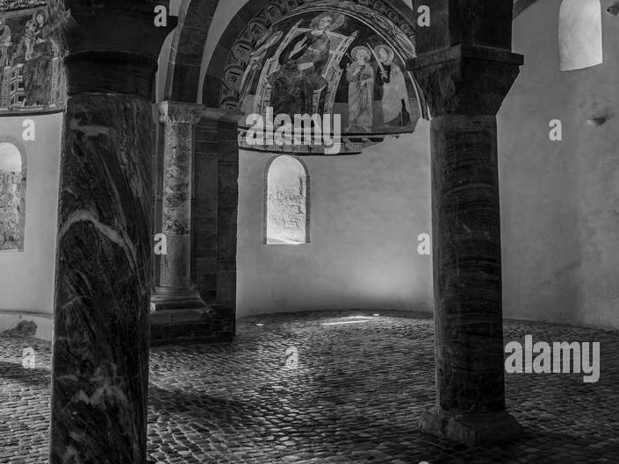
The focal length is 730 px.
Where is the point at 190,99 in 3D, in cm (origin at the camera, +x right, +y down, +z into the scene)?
(-176, -197, 1070)

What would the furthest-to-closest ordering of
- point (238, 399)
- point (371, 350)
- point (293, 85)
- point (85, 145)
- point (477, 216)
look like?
point (293, 85), point (371, 350), point (238, 399), point (477, 216), point (85, 145)

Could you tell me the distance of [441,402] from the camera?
590 cm

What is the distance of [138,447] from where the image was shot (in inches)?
153

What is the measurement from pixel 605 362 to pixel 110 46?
7.74 m

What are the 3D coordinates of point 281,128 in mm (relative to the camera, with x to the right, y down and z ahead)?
(-566, -2078, 14510)

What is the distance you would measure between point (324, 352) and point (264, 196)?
17.5ft

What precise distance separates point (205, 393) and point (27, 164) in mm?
7042

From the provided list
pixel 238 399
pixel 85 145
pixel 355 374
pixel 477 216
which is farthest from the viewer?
pixel 355 374

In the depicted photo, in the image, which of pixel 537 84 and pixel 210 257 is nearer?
pixel 210 257

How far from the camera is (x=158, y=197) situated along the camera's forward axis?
11.0 metres

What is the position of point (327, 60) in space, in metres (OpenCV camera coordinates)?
(0.34, -3.40, 14.25)

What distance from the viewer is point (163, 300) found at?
10437 mm

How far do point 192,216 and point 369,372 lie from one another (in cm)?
379

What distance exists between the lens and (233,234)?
11291 millimetres

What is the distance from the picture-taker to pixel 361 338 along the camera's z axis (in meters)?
11.5

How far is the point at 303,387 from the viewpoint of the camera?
7.72 meters

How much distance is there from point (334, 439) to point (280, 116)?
31.1 feet

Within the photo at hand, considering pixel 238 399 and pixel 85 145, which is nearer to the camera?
pixel 85 145

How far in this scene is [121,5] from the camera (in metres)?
3.80

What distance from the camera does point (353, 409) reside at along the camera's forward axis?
6778 millimetres

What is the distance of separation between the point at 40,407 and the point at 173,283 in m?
4.09
